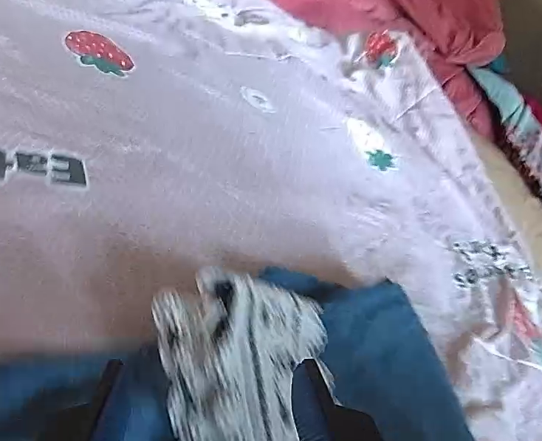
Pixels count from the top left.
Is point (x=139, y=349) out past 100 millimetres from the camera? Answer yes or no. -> Yes
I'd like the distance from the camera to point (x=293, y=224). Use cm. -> 30.3 centimetres
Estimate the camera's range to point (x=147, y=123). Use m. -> 0.284 metres
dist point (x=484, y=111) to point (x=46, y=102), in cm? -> 120.4 centimetres
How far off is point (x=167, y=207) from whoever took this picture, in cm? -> 24.2 centimetres
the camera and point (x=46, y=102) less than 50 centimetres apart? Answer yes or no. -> Yes
